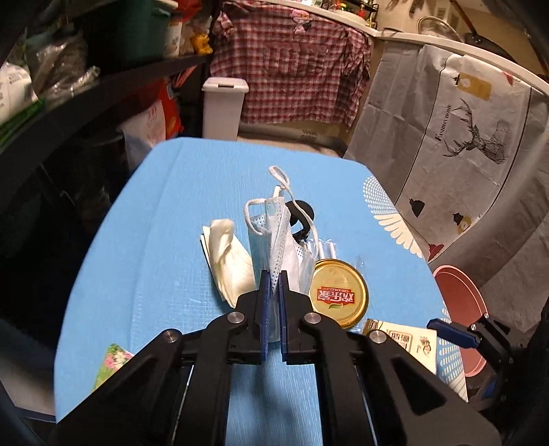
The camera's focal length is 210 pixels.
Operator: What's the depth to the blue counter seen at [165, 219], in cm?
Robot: 22.9 centimeters.
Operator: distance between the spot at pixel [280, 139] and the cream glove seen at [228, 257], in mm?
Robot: 1135 millimeters.
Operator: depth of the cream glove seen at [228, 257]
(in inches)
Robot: 7.4 inches.
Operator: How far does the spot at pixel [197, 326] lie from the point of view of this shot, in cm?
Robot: 15.8 centimeters.
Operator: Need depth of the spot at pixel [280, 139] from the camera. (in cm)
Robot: 119.0 centimeters.
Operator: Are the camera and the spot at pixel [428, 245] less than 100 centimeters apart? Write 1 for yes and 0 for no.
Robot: 1
